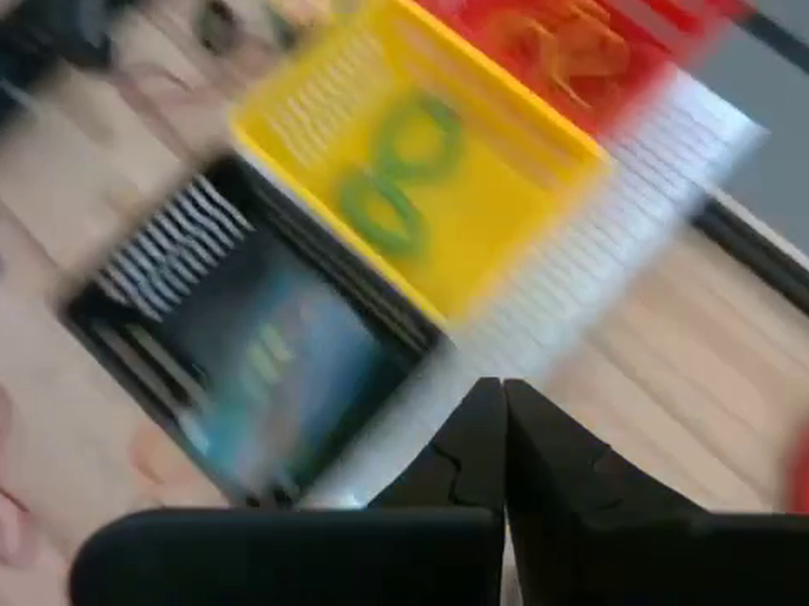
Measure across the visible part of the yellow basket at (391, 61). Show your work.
Physical size ~ 14.8 cm
Edges: (308, 53), (526, 241)
Size in pixels = sqrt((526 - 308)**2 + (241 - 53)**2) = 288 px
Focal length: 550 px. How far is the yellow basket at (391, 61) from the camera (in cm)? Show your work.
Distance from the camera = focal length * physical size / size in pixels = 550 * 14.8 / 288 = 28.3 cm
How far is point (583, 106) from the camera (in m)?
0.305
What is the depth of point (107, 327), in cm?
25.9
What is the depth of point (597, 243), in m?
0.301
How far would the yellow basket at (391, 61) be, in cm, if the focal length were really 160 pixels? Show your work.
Distance from the camera = focal length * physical size / size in pixels = 160 * 14.8 / 288 = 8.2 cm
